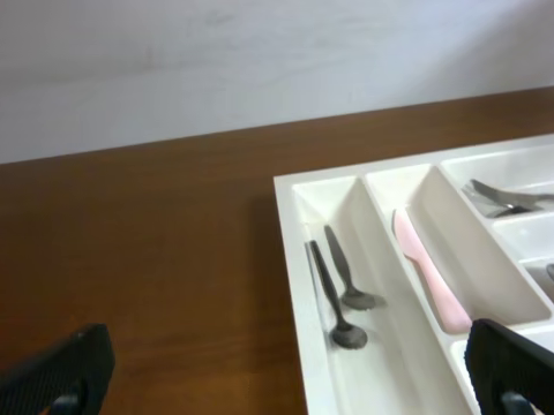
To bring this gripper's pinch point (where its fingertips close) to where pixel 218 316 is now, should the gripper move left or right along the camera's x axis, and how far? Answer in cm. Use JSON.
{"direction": "left", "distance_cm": 5.5}

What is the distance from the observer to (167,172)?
547mm

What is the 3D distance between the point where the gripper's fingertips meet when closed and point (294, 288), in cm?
20.0

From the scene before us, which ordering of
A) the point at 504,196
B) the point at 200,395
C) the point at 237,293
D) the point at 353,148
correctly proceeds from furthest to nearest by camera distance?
1. the point at 353,148
2. the point at 504,196
3. the point at 237,293
4. the point at 200,395

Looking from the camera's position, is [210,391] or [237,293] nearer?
[210,391]

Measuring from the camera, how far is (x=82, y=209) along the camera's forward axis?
0.500 m

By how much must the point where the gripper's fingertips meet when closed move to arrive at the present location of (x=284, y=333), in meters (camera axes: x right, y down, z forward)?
(0.003, 0.072, 0.219)

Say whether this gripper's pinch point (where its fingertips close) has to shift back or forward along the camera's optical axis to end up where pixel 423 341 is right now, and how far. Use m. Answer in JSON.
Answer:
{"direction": "forward", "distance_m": 0.168}

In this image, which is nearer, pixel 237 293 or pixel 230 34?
pixel 237 293

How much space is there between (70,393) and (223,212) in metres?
0.373

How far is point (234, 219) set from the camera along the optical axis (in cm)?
44.0

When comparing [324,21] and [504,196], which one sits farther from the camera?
[324,21]

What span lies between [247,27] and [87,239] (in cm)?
35.7

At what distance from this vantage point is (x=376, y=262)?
351 mm

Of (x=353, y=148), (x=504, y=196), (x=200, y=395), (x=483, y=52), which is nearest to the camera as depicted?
(x=200, y=395)

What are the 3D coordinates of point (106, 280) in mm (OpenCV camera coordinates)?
(-175, 75, 391)

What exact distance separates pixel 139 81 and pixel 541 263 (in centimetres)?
57.0

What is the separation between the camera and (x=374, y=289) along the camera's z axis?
33.3 cm

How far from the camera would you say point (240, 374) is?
11.51 inches

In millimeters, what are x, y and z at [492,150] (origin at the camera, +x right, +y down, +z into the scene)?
(233, -62, 393)

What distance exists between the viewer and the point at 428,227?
1.260 ft

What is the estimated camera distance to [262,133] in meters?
0.603

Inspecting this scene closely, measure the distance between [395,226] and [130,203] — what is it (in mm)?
332

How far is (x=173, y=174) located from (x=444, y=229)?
36.4 centimetres

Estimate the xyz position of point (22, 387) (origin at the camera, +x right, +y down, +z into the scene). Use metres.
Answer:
(-0.045, 0.032, 0.067)

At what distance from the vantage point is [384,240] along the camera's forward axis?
33.2 centimetres

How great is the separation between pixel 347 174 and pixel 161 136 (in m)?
0.371
